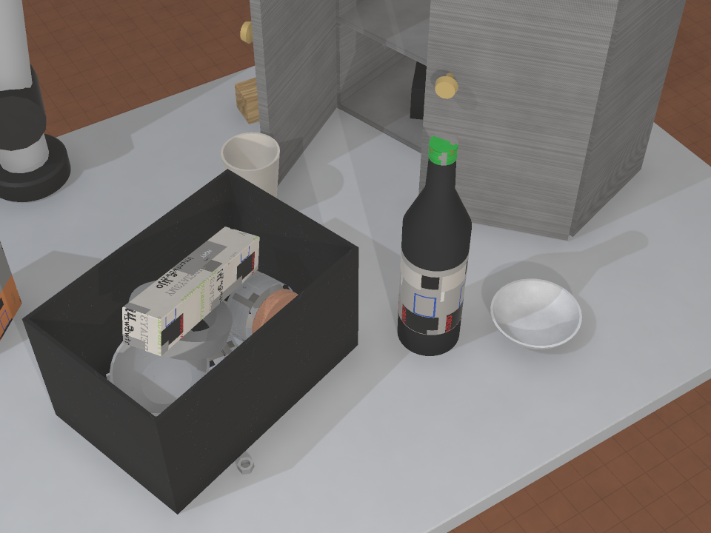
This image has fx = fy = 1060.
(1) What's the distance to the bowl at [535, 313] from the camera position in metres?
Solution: Around 1.31 m.
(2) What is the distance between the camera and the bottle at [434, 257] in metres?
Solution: Depth: 1.14 m.
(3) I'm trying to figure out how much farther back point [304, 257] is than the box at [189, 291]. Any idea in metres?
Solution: The gap is 0.17 m.
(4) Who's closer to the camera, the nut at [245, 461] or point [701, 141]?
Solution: Pretty sure it's the nut at [245, 461].
